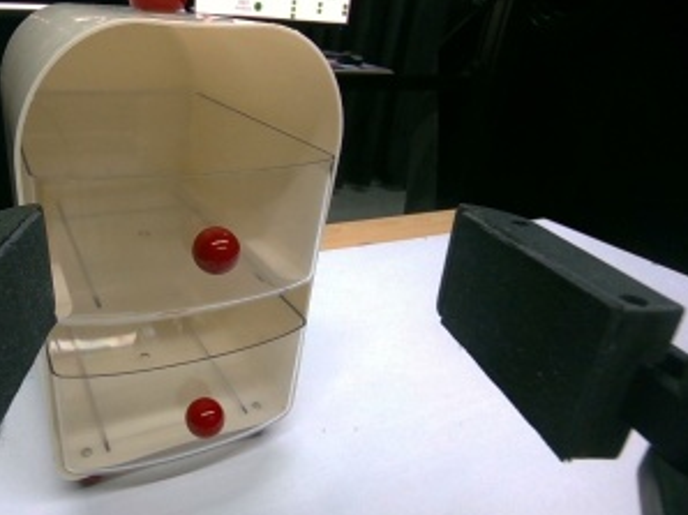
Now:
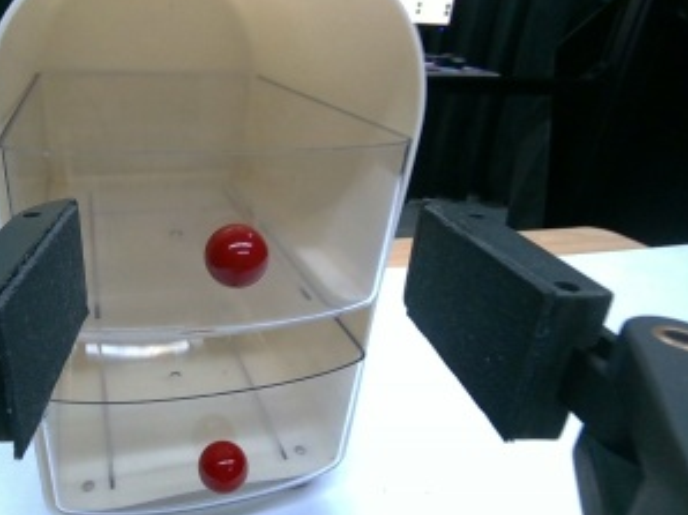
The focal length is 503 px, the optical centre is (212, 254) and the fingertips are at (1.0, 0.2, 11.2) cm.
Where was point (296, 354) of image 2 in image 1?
[243, 328]
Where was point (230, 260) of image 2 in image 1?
[213, 254]
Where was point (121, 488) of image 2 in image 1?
[114, 450]
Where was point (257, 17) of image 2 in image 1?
[197, 44]
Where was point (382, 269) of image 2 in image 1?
[316, 253]
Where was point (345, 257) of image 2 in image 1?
[285, 245]
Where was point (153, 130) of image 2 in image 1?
[110, 142]
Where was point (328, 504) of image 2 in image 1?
[283, 445]
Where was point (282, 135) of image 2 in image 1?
[225, 145]
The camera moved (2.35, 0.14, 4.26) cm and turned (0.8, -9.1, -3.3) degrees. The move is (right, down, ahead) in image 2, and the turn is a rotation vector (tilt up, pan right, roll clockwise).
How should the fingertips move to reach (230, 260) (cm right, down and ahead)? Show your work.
Match in image 1: (213, 254)
Lens distortion: small
With the camera's turn undone = (213, 254) rotated by (-0.8, 9.1, 3.3) degrees = (293, 263)
Disparity in x = 293 − 230 = 63 px
Pixels from centre = 293 − 212 = 81 px
Depth = (focal length × move right − pixels from centre × move ahead) ÷ disparity = (503 × 2.35 − 81 × 4.26) ÷ 63 = (1182.05 − 345.06) ÷ 63 = 836.99 ÷ 63 = 13.3 cm
Right of the camera = (x − centre x) × depth ÷ focal length = (230 − 212) × 13.3 ÷ 503 = 0.5 cm
Down from the camera = (y − centre y) × depth ÷ focal length = (260 − 254) × 13.3 ÷ 503 = 0.2 cm
From the fingertips = (right, down, depth) − fingertips = (0.5, 0.2, 13.3) − (1.0, 0.2, 11.2) = (-0.5, 0.0, 2.1) cm
Between the fingers? no
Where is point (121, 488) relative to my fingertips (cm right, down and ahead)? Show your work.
Match in image 1: (114, 450)
Lens distortion: small
With the camera's turn undone = (114, 450) rotated by (-0.8, 9.1, 3.3) degrees = (184, 451)
Disparity in x = 184 − 121 = 63 px
Pixels from centre = 184 − 212 = -28 px
Depth = (focal length × move right − pixels from centre × move ahead) ÷ disparity = (503 × 2.35 − (-28) × 4.26) ÷ 63 = (1182.05 − (-119.28)) ÷ 63 = 1301.33 ÷ 63 = 20.7 cm
Right of the camera = (x − centre x) × depth ÷ focal length = (121 − 212) × 20.7 ÷ 503 = -3.7 cm
Down from the camera = (y − centre y) × depth ÷ focal length = (488 − 254) × 20.7 ÷ 503 = 9.6 cm
From the fingertips = (right, down, depth) − fingertips = (-3.7, 9.6, 20.7) − (1.0, 0.2, 11.2) = (-4.7, 9.4, 9.5) cm
Between the fingers? no
